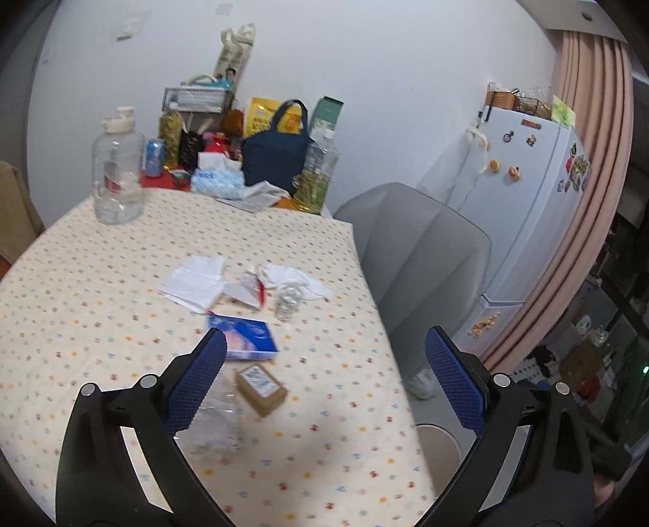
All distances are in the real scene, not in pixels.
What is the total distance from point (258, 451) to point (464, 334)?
1.12 meters

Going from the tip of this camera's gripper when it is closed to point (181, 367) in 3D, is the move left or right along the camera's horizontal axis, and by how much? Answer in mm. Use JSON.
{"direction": "left", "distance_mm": 51}

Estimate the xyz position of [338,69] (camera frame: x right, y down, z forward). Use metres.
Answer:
(0.060, -0.786, 0.810)

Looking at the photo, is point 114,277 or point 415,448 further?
point 114,277

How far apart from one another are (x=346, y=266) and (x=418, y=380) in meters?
0.82

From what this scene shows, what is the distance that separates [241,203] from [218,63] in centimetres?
62.5

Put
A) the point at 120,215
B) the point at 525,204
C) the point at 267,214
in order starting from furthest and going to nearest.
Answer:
the point at 525,204 → the point at 267,214 → the point at 120,215

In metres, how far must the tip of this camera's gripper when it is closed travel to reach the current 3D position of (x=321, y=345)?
0.20

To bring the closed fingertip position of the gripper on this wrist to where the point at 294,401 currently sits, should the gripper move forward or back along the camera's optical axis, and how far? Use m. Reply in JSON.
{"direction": "forward", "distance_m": 0.101}

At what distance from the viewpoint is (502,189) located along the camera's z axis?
0.86m

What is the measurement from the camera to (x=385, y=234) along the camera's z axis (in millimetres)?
703

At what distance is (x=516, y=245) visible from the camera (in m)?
0.80

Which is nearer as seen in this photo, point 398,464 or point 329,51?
point 398,464

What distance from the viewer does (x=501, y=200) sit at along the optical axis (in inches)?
34.21

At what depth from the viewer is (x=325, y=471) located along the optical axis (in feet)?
0.56

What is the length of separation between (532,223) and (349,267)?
82.2 centimetres

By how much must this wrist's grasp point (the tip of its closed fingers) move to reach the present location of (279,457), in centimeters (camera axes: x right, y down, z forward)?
(-4.1, 14.7, 4.2)

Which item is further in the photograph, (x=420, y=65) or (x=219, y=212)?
(x=420, y=65)

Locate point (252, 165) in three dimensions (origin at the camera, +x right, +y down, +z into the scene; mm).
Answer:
(-206, -272, 664)

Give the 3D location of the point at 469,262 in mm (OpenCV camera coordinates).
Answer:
(348, 7, 525)

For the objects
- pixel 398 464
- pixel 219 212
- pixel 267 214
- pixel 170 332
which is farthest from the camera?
pixel 267 214

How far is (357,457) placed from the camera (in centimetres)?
19.0

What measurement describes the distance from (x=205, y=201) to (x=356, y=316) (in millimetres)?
434

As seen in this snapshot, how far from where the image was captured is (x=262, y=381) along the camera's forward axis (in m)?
0.21

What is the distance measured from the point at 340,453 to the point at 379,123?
1.14 meters

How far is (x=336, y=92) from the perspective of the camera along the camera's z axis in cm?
86.8

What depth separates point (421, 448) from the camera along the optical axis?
212mm
